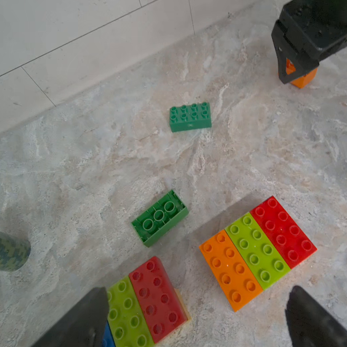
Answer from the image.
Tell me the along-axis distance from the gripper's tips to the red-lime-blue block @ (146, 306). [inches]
3 in
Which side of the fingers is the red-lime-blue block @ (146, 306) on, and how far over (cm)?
Left by 5 cm
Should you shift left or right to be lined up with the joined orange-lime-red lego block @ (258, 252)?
Right
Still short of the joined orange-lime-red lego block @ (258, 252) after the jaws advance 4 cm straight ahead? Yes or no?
Yes
